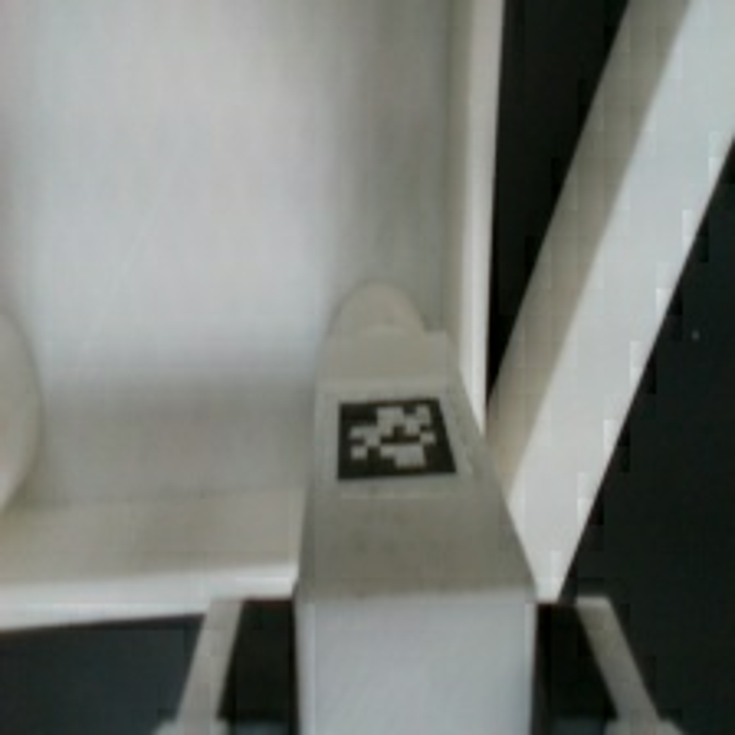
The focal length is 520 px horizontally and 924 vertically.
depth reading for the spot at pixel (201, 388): 15cm
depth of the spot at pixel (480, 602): 7cm
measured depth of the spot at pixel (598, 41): 15cm
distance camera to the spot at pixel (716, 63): 12cm
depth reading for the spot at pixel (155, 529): 15cm
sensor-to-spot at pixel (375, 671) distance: 7cm
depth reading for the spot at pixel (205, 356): 15cm
